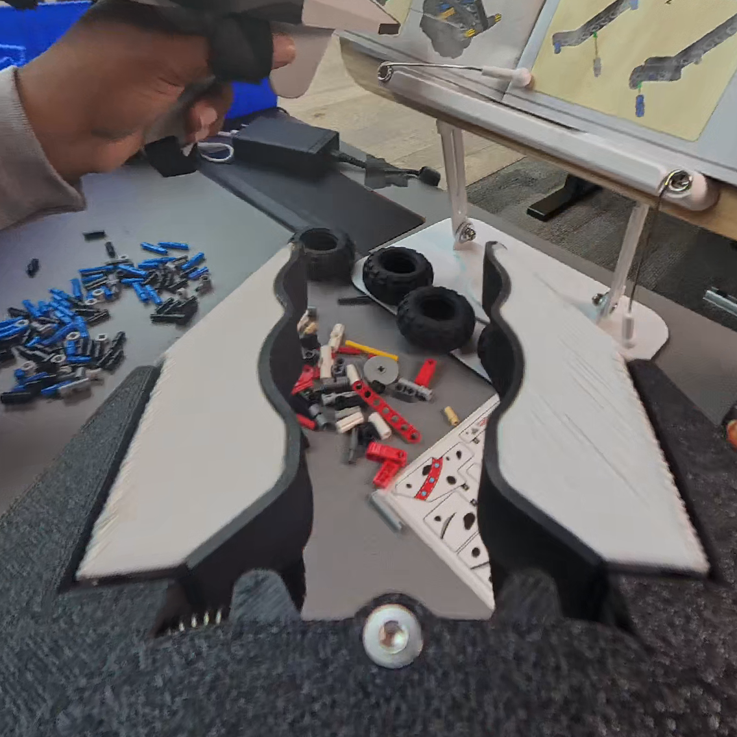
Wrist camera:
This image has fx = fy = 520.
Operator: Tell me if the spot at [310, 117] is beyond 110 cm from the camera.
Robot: yes
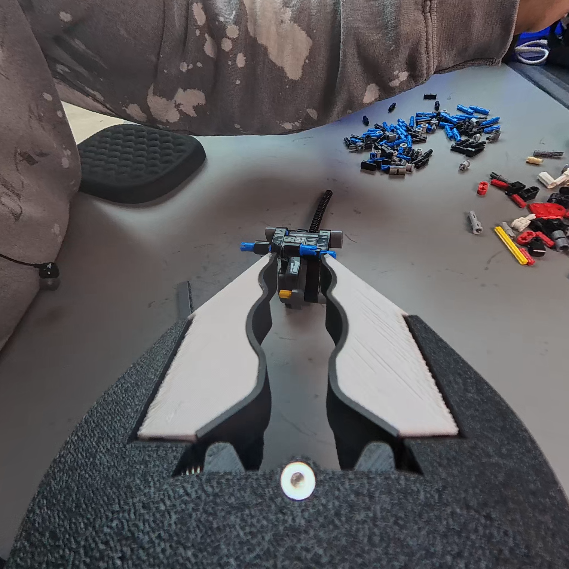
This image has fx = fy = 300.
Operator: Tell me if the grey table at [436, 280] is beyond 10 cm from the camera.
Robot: yes
